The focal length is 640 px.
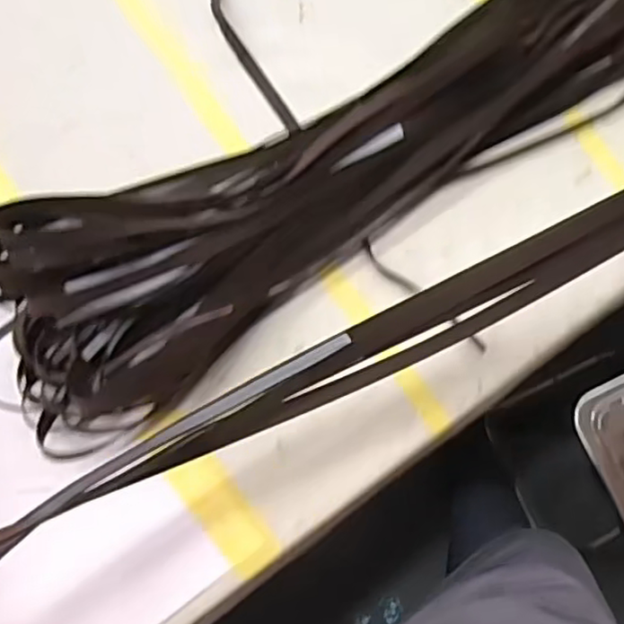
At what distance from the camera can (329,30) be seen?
776 mm

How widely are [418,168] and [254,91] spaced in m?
0.204

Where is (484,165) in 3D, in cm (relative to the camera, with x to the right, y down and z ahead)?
(20.0, -16.2, 71.6)

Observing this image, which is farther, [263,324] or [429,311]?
[263,324]

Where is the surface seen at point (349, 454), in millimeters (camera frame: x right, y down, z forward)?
(45, 153, 671)

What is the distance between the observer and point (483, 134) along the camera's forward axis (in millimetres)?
703

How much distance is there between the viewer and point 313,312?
27.82 inches

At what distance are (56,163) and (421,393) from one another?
1.456ft

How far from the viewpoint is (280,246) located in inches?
27.72

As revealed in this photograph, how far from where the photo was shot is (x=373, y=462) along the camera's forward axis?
26.36 inches

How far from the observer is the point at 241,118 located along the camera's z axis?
0.760m

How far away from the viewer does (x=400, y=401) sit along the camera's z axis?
26.32 inches

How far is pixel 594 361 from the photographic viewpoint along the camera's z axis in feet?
4.589

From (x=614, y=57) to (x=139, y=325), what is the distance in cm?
59.8

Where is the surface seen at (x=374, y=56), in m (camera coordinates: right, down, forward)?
(0.082, -0.287, 0.767)

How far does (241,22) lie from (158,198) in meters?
0.226

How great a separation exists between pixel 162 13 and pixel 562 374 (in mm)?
1027

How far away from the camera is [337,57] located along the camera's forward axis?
770 mm

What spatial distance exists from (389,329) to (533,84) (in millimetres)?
377
